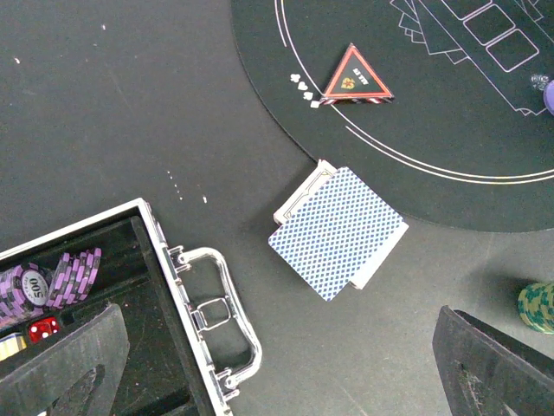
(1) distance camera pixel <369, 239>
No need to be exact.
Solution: Approximately 10 inches.
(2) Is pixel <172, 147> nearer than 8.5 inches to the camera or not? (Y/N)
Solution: N
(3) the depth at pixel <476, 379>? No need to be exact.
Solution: Depth: 3 inches.
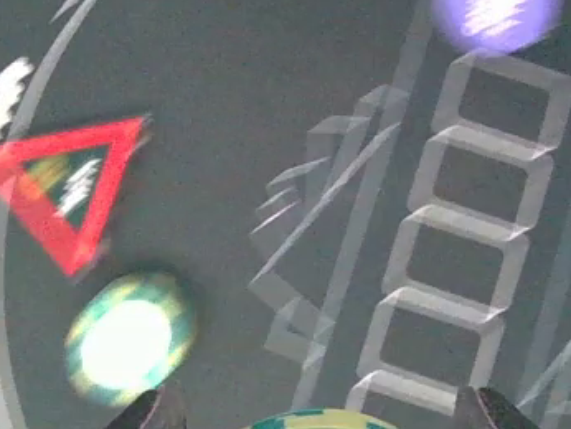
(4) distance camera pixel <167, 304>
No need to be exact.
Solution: Approximately 10 inches.
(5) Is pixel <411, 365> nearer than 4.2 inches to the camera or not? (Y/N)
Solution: N
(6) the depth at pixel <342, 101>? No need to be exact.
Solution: Depth: 11 inches.
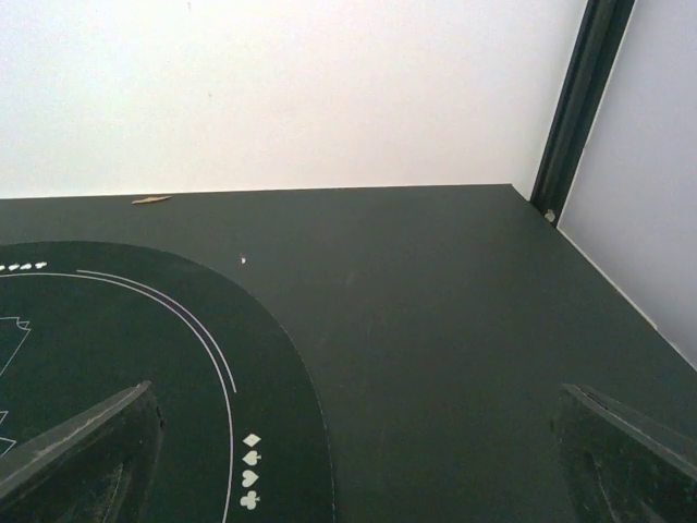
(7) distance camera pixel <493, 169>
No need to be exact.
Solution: Approximately 20 inches.
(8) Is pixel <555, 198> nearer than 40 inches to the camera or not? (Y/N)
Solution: Y
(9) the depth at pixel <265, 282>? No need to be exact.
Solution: Depth: 14 inches.
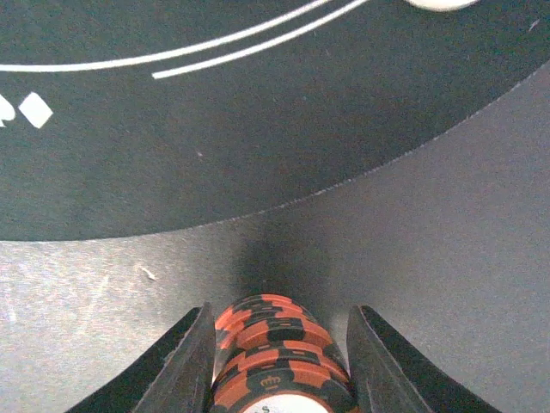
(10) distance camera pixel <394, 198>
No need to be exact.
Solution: Approximately 4 inches.
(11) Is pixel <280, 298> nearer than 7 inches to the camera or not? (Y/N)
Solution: Y
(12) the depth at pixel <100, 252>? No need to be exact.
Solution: Depth: 4 inches.
